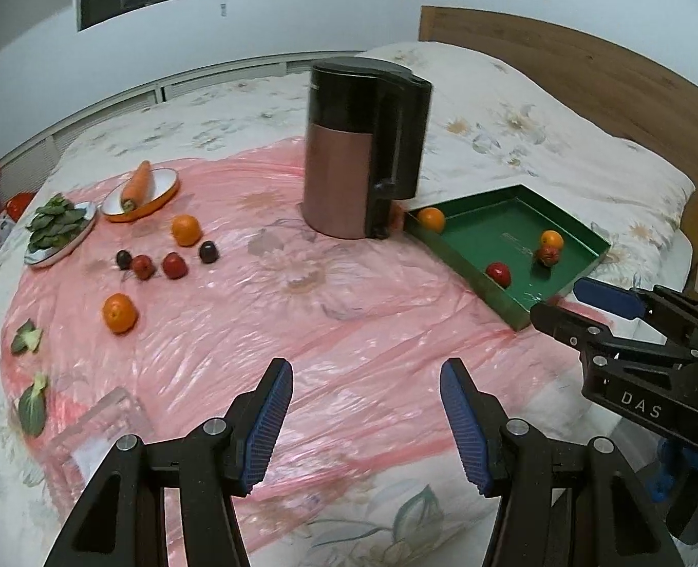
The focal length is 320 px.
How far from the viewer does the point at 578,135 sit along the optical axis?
2.188 ft

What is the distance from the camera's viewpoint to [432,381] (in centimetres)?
26.0

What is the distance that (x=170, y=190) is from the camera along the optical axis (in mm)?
488

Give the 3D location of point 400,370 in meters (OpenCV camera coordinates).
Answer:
(0.045, 0.076, 0.266)

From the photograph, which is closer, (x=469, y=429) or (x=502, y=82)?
(x=469, y=429)

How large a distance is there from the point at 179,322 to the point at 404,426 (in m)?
0.251

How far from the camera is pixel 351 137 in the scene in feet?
1.127

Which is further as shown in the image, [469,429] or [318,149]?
[318,149]

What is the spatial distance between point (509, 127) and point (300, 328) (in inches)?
32.10

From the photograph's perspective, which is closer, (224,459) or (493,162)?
(224,459)

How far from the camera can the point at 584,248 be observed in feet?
1.424

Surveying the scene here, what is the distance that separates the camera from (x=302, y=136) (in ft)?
2.035

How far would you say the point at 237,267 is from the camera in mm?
368

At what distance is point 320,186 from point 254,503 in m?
0.367

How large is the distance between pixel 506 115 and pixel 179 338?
3.127 feet

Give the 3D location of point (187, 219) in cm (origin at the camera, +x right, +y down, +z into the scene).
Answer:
(-22.7, -8.9, 39.4)

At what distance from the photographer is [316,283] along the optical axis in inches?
13.86
